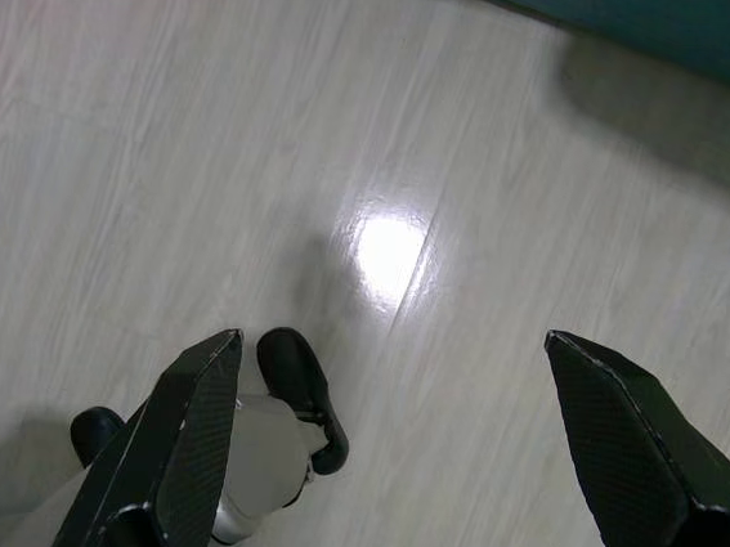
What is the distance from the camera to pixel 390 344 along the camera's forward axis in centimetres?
65.3

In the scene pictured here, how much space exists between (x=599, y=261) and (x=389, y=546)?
0.45 meters

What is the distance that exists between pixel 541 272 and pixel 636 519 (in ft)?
2.00

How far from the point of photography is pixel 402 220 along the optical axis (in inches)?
25.68

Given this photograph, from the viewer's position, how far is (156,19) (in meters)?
0.66

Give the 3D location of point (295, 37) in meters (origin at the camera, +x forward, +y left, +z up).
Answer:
(0.662, 0.088, 0.300)

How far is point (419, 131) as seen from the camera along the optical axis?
2.140 feet

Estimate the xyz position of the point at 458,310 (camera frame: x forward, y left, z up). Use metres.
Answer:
(0.658, -0.118, -0.046)

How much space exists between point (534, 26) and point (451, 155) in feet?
0.62

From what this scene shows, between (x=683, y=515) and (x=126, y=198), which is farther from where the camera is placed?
(x=126, y=198)

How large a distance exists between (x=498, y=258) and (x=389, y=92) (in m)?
0.25

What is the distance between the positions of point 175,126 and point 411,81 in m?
0.30

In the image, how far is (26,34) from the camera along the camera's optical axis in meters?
0.67

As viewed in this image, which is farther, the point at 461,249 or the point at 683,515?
the point at 461,249

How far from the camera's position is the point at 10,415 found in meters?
0.65

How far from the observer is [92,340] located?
2.127 ft

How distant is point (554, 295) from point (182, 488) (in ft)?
2.11

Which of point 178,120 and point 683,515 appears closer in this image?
point 683,515

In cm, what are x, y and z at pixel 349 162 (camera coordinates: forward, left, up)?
(65.5, 1.9, 13.9)

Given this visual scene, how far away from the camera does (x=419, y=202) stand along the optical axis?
0.66 metres

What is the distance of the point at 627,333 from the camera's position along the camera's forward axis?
66.0 centimetres
